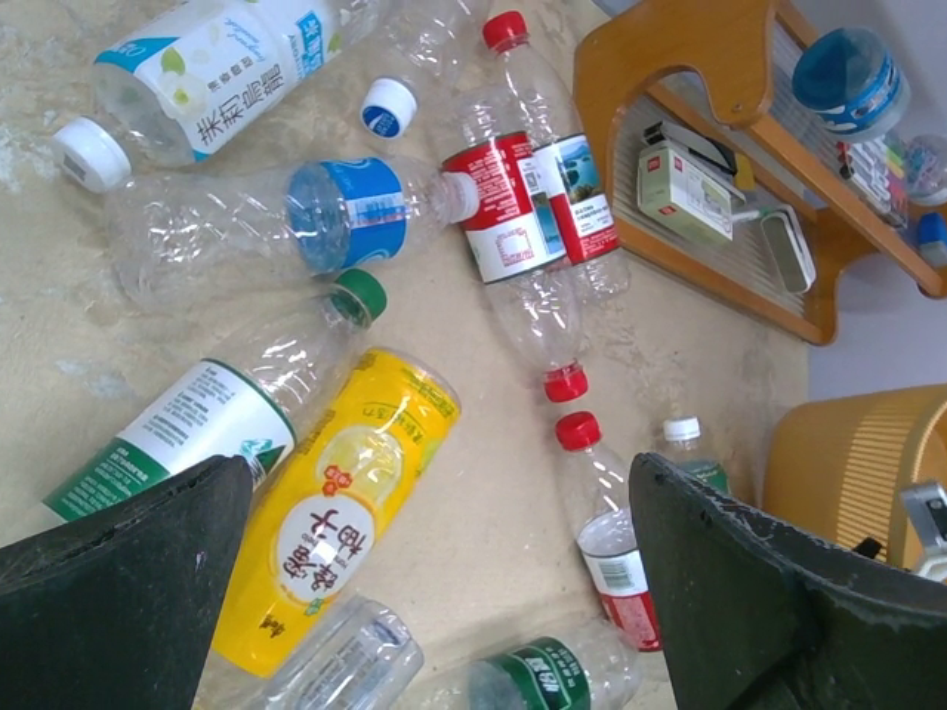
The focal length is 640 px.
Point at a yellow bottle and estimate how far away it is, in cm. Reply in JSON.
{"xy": [344, 484], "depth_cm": 32.0}
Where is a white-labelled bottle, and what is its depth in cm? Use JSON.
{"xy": [204, 67], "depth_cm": 29.4}
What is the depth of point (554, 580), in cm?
49.8
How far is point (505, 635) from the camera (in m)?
0.460
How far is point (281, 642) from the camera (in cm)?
30.5
